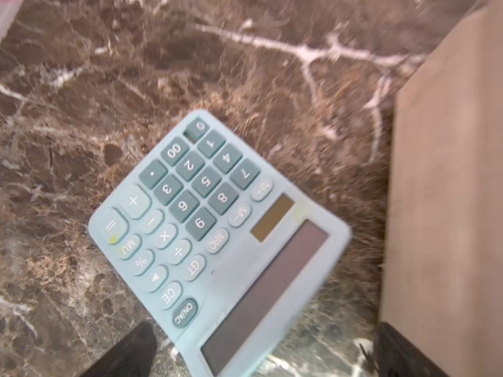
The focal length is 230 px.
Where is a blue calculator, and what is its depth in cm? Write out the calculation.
Location: (223, 248)
Opposite edges: (124, 178), (290, 326)
Size in the image = sqrt((290 - 124)^2 + (326 - 178)^2) = 222 px
Actual size ≈ 13.6 cm
Depth = focal length * actual size / size in the image = 230 * 13.6 / 222 = 14.1 cm
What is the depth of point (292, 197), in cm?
14.3
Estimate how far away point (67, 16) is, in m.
0.20
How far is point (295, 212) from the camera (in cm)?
14.0
